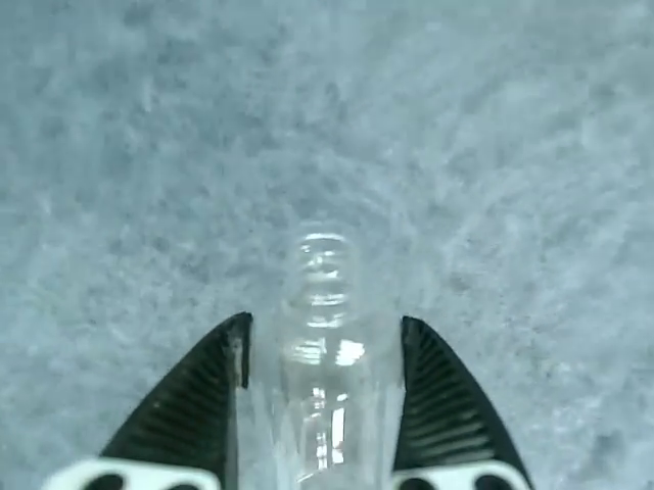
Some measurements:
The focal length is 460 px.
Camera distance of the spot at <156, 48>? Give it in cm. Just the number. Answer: 12.0
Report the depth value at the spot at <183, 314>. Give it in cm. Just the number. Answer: 14.8
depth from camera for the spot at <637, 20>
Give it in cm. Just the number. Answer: 11.6
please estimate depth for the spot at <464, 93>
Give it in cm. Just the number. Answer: 12.2
